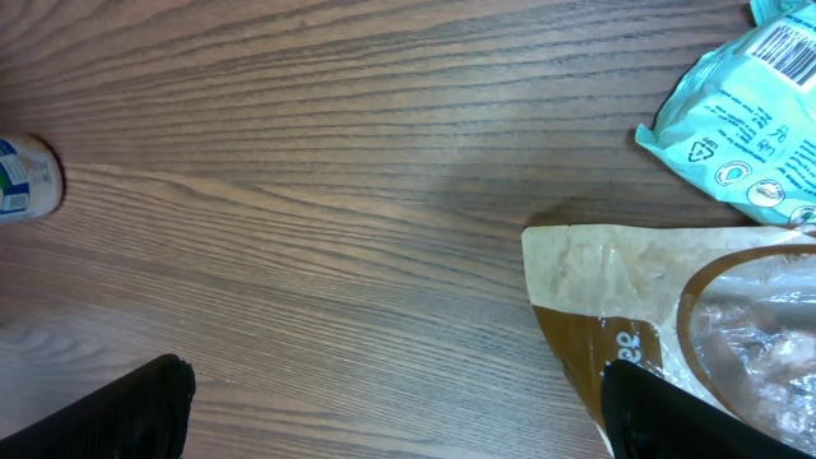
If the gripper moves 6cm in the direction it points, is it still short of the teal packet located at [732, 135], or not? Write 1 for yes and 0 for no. 1
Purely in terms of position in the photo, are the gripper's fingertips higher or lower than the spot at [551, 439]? higher
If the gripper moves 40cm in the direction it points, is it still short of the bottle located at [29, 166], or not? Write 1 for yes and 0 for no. 0
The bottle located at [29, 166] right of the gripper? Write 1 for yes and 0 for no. 0
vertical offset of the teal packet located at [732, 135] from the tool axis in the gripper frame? 3.4cm up
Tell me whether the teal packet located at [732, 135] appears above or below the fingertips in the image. above
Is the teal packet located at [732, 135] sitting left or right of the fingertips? right
